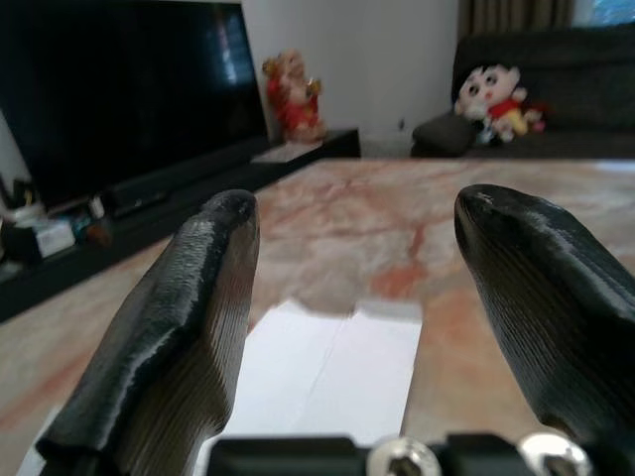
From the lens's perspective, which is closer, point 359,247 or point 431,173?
point 359,247

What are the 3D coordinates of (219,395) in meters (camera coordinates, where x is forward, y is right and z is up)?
(0.068, -0.016, -0.027)

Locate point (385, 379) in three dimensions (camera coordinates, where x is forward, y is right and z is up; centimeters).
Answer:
(24.5, 4.1, -9.0)

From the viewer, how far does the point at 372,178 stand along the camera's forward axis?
69.6 centimetres

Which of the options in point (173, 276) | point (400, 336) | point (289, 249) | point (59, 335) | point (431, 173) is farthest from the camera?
point (431, 173)

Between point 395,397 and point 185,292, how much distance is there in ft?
0.690

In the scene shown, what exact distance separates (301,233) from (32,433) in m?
0.328

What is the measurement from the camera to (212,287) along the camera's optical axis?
6.1 cm

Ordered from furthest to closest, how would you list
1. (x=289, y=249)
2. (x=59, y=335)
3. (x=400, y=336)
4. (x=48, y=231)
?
(x=48, y=231) > (x=289, y=249) > (x=59, y=335) > (x=400, y=336)

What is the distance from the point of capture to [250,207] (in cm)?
8.7

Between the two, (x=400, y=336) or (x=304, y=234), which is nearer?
(x=400, y=336)

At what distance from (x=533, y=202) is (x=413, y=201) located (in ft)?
1.614

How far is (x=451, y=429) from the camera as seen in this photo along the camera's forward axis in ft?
0.742

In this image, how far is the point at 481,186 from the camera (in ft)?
0.294

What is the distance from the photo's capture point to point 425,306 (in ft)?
1.096

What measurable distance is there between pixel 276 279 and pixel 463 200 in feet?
1.111

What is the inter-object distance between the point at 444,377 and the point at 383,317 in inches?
2.65

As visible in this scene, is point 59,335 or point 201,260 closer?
point 201,260

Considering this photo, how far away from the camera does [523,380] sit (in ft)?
0.248

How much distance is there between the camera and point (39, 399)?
0.309m

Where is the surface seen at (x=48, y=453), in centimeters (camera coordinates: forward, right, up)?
(5.0, -3.3, -2.7)

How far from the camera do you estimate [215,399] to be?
0.219ft

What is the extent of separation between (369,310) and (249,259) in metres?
0.257
